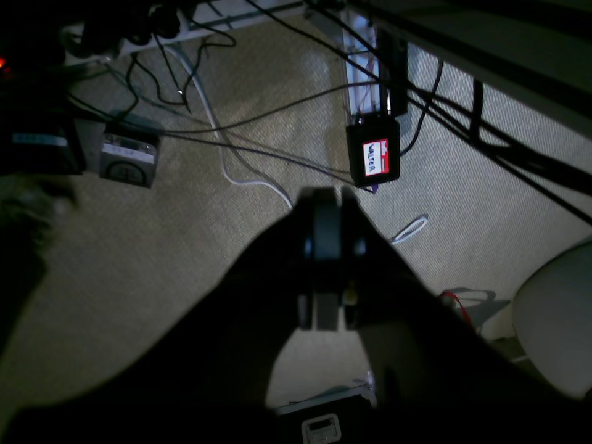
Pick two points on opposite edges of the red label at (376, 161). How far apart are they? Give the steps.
Physical size ≈ 6.9 cm
Opposite edges: (375, 140), (377, 175)
Apparent size = √((377 - 375)² + (175 - 140)²) = 35 px
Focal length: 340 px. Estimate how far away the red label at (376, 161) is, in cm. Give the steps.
Distance from the camera = focal length × physical size / apparent size = 340 × 6.9 / 35 = 67.0 cm
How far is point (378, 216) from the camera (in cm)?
82.0
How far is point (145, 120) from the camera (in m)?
0.585
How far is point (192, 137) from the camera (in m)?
0.606
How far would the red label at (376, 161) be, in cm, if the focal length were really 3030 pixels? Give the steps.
Distance from the camera = focal length × physical size / apparent size = 3030 × 6.9 / 35 = 597.3 cm
